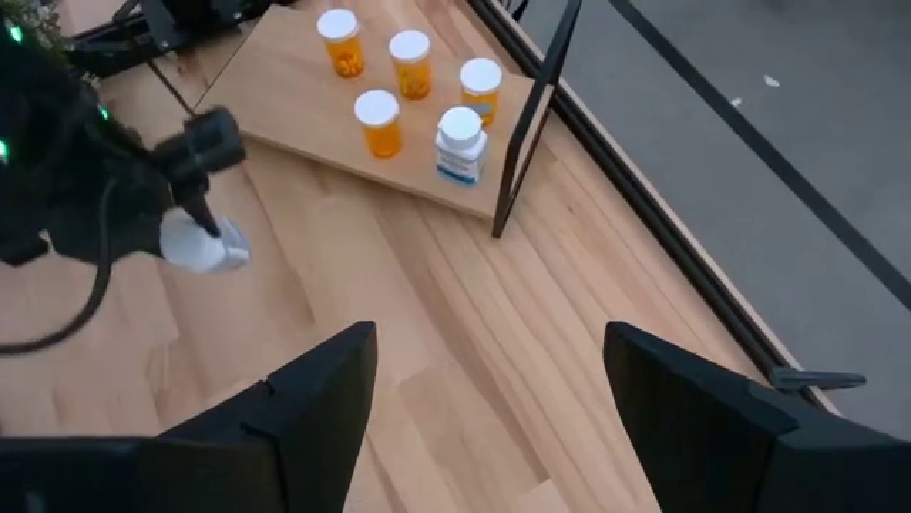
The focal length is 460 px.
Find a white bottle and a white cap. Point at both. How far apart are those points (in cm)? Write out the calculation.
White bottle: at (460, 134), depth ~ 44.4 cm
White cap: at (481, 73), depth ~ 49.4 cm
Gap across the image ~ 8.2 cm
Depth gap = 49.4 - 44.4 = 5.0 cm
Straight-line distance = sqrt(gap across the image**2 + depth gap**2) = sqrt(8.2**2 + 5.0**2) = 9.6 cm
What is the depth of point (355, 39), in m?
0.53
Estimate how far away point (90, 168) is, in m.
0.29
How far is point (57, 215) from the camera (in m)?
0.29
